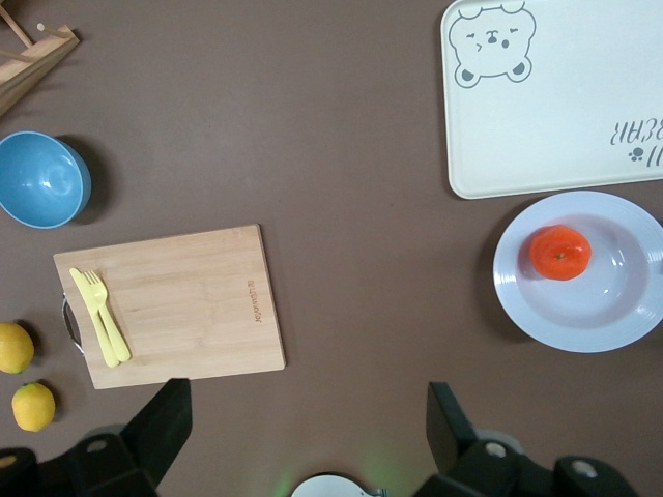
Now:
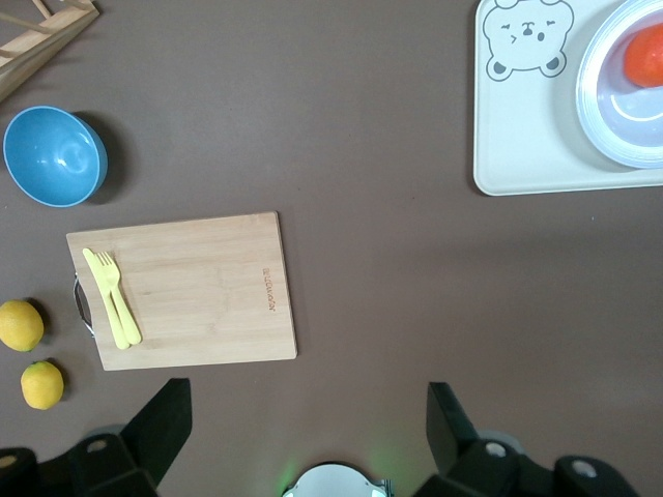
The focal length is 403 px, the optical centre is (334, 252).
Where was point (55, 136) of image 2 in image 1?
[39, 159]
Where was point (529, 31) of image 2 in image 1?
[494, 39]
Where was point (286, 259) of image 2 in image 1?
[270, 270]
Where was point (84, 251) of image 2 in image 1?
[71, 270]
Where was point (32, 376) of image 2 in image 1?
[23, 398]
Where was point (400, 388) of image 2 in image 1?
[390, 395]
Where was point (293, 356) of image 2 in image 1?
[282, 367]
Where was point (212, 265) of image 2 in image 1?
[198, 279]
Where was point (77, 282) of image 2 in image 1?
[65, 302]
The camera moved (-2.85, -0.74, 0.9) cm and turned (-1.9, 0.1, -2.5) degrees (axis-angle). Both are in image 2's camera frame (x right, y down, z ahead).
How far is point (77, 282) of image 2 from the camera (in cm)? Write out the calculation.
In image 1: (65, 302)
Lens distortion: small
Corrected for the turn = (65, 302) rotated by (1.9, -0.1, 2.5) degrees = (63, 277)
Shift in x = 63 − 77 = -14 px
Pixels from centre = 63 − 334 = -271 px
Depth = (focal length × move right − pixels from centre × move ahead) / shift = (403 × (-2.85) − (-271) × 0.9) / (-14) = (-1148.55 − (-243.9)) / (-14) = -904.65 / (-14) = 64.6 cm
